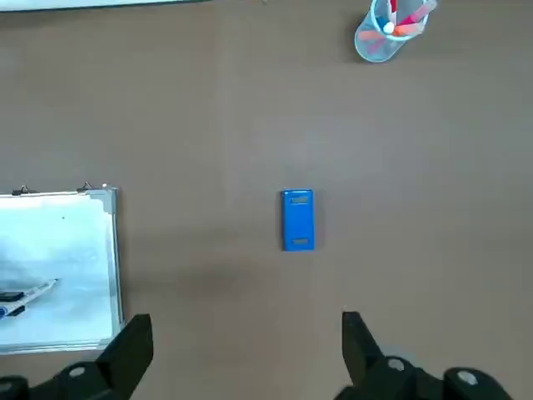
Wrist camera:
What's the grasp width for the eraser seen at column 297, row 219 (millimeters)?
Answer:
Approximately 57 millimeters.
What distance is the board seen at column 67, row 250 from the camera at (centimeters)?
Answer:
Depth: 59.0 centimeters.
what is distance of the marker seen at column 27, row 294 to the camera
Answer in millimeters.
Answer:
About 569 millimeters.
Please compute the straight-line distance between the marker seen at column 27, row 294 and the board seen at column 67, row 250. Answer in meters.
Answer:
They're about 0.098 meters apart.
